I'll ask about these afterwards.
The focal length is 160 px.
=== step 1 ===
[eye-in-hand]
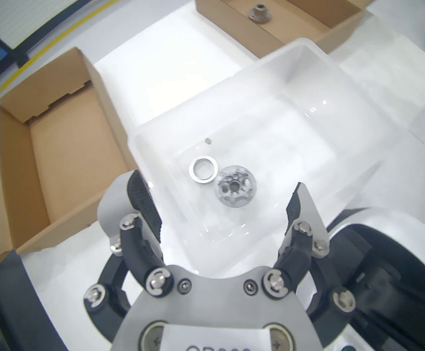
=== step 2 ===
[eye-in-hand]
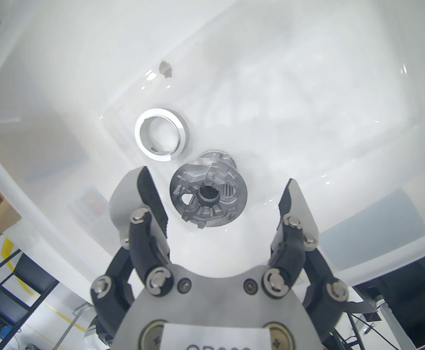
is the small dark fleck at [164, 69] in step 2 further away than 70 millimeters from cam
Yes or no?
Yes.

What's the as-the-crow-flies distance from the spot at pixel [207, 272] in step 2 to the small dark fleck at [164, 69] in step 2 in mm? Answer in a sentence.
They're about 252 millimeters apart.

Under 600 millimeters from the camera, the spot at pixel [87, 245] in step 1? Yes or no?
Yes.

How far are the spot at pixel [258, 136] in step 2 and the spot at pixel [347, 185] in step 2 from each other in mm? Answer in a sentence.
It's about 105 millimeters.

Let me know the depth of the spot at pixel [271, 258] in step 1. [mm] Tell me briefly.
Close to 240 millimeters.

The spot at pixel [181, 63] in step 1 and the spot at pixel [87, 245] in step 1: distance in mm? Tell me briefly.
Estimated: 401 millimeters.

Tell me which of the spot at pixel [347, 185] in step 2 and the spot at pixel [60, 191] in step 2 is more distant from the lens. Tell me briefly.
Farther: the spot at pixel [60, 191] in step 2

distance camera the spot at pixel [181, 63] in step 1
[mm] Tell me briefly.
Close to 336 millimeters.

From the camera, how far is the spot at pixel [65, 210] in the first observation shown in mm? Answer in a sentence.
It's roughly 287 millimeters from the lens.

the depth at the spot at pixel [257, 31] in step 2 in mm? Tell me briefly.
About 115 millimeters.

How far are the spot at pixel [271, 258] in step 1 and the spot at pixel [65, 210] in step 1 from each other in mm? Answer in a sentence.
It's about 377 millimeters.

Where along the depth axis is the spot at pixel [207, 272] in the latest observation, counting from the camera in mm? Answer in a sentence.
The depth is 227 millimeters.

